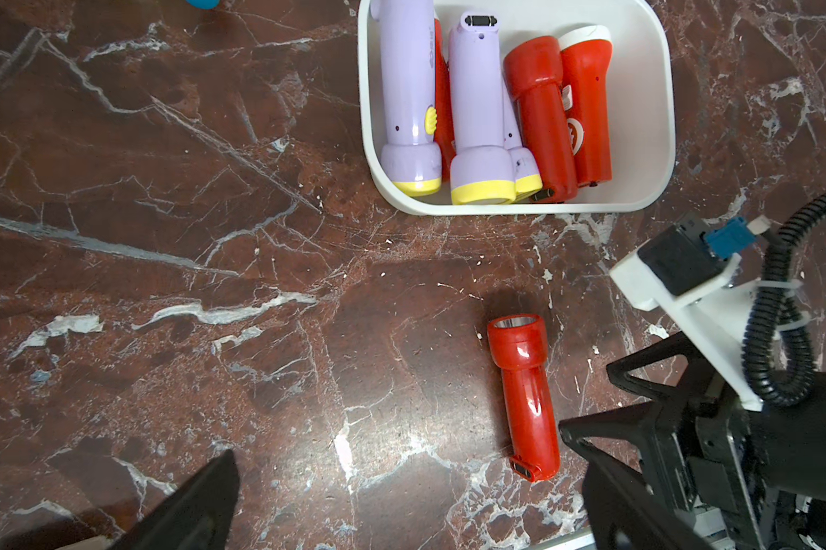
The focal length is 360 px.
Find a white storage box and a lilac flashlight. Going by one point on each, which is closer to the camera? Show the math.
White storage box: at (537, 2), depth ≈ 27.8 cm
Lilac flashlight: at (402, 6), depth ≈ 22.1 cm
Depths: 22.1 < 27.8
Closer: lilac flashlight
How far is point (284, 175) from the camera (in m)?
0.28
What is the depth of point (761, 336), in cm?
16.5
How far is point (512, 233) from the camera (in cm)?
32.1
